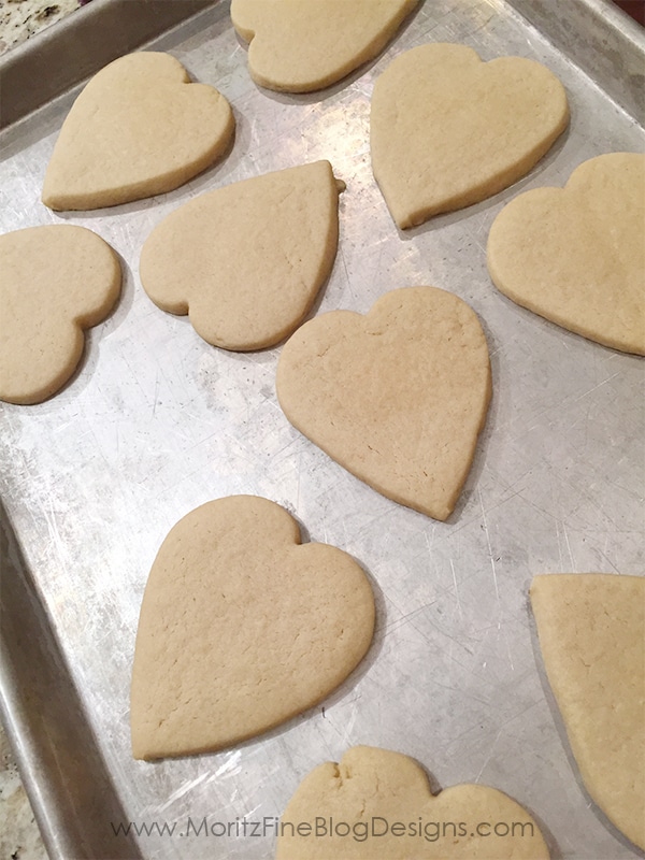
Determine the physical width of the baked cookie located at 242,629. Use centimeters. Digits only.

8.2

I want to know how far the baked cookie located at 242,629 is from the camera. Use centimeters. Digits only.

35.3

